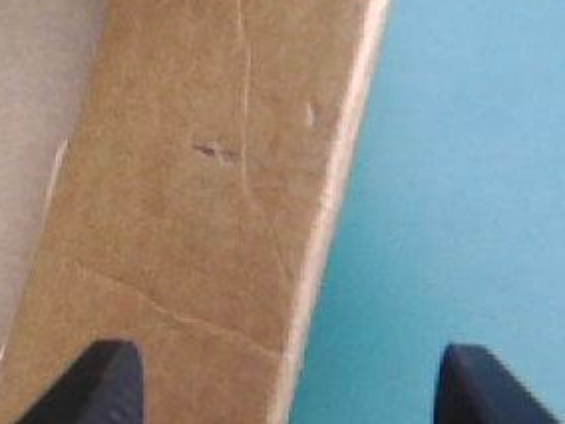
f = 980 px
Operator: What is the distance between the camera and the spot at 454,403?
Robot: 109 mm
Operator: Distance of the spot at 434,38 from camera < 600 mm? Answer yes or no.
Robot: yes
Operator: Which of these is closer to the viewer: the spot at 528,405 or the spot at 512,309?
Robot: the spot at 528,405
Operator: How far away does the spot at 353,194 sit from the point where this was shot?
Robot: 280 mm
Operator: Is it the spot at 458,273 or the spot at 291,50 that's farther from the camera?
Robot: the spot at 458,273
